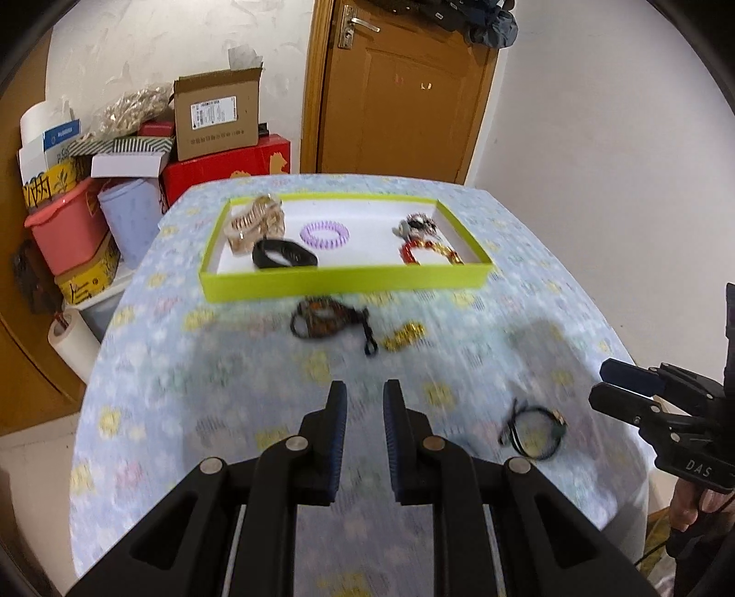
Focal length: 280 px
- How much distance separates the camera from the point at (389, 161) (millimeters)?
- approx. 1077 millimeters
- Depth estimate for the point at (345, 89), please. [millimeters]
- approx. 756 millimeters
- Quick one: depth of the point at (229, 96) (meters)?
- approx. 0.525 meters
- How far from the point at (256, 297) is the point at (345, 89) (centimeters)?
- approx. 93.6 centimeters
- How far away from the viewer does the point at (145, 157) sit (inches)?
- approx. 17.5 inches
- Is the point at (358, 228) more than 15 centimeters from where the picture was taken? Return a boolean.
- true
